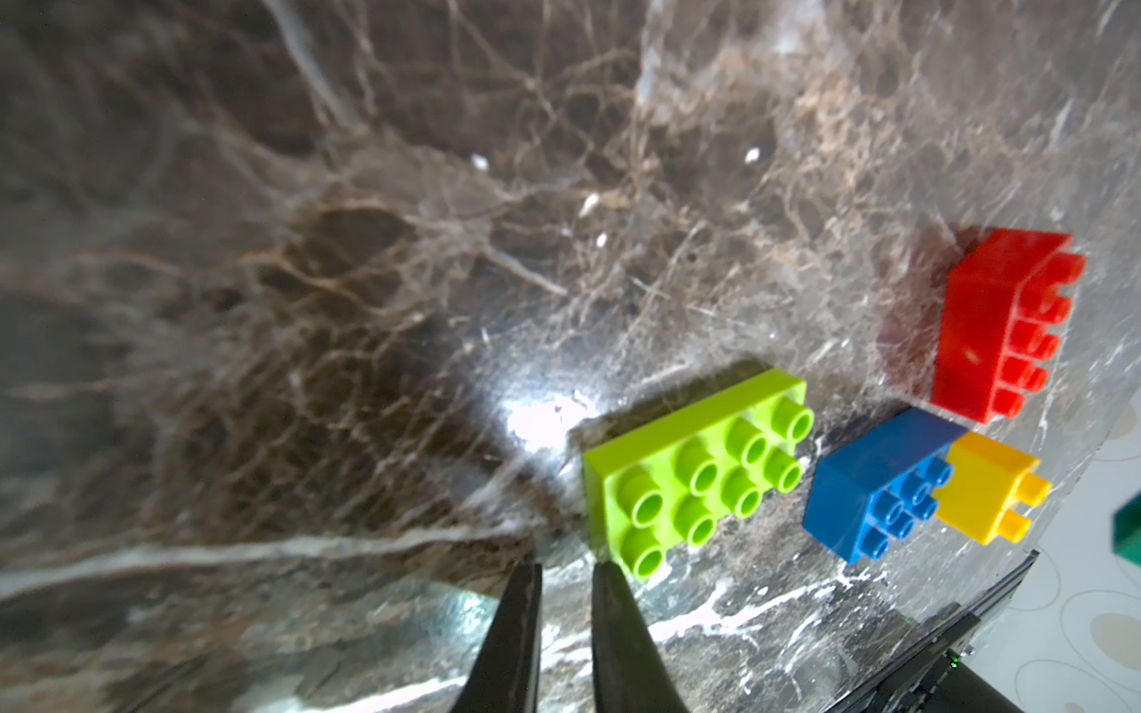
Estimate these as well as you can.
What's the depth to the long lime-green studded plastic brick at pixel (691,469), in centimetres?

Somewhere near 9.0 centimetres.

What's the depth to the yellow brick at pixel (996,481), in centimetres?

Somewhere near 13.9 centimetres.

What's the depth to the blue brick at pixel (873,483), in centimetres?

Somewhere near 13.4 centimetres.

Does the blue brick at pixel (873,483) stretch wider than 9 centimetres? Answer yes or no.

No.

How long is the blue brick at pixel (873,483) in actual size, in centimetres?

Around 7.1 centimetres long.

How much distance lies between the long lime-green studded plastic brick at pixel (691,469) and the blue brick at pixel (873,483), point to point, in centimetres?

They're about 8.9 centimetres apart.

